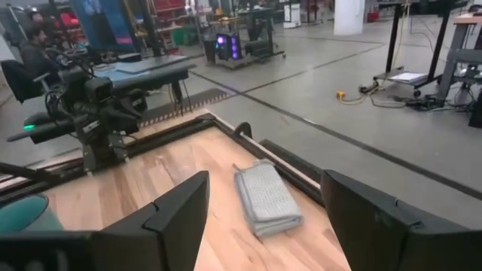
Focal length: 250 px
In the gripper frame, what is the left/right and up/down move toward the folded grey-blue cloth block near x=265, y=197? Right: 39 mm, down: 247 mm.
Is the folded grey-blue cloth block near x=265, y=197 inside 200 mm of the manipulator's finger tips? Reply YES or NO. NO.
